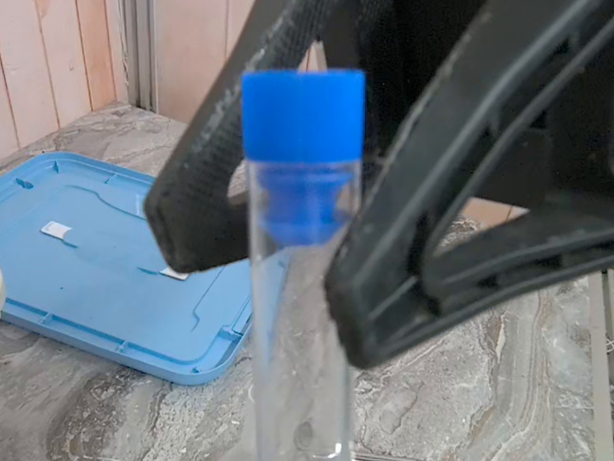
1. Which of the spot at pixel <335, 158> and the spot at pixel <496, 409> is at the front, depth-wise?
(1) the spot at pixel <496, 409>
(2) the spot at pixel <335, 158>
2
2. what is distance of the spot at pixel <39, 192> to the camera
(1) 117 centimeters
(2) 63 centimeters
2
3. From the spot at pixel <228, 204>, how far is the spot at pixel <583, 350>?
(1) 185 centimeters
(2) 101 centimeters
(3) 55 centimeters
3
